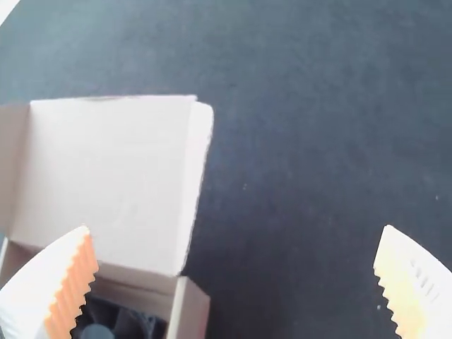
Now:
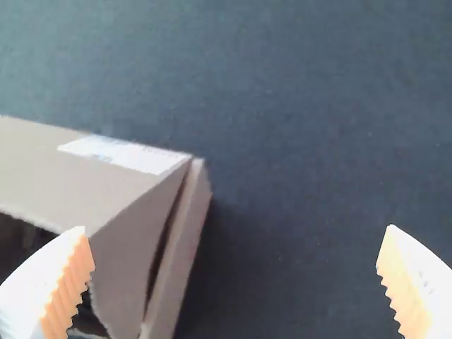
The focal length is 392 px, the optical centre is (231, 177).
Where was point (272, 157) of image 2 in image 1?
[265, 240]
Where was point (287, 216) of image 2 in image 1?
[283, 293]
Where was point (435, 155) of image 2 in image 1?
[424, 211]
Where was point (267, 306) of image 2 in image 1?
out of view
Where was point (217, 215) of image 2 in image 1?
[218, 299]
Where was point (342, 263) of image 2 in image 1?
[340, 329]
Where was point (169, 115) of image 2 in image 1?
hidden
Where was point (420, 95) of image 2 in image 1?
[405, 154]
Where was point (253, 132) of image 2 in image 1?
[244, 219]
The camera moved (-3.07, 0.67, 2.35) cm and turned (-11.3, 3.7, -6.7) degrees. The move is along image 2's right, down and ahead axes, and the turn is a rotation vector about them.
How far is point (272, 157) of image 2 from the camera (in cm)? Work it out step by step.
Match in image 1: (265, 240)
Lens distortion: small
Without the rotation = (265, 240) rotated by (11.3, -3.7, 6.7) degrees = (236, 164)
Parallax in x = 236 - 272 = -36 px
Pixels from centre = 236 - 231 = 5 px
Depth = (focal length * move right - pixels from centre * move ahead) / parallax = (392 * (-3.07) - 5 * 2.35) / (-36) = (-1203.44 - 11.75) / (-36) = -1215.19 / (-36) = 33.8 cm
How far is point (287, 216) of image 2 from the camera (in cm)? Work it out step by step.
Match in image 1: (283, 293)
Lens distortion: too large to triangulate
Depth ~ 31.9 cm
